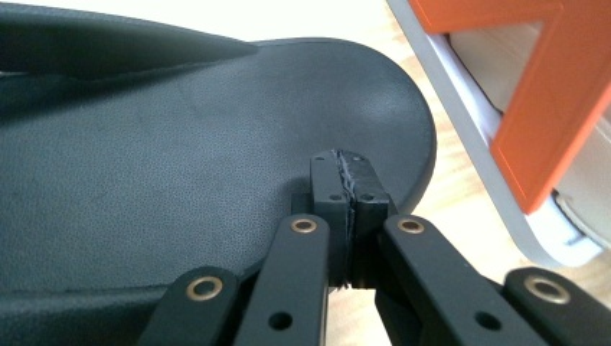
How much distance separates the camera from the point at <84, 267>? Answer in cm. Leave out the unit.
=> 8.5
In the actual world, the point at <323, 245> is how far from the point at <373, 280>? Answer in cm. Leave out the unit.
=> 2.7
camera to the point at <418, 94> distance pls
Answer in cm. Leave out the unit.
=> 15.0
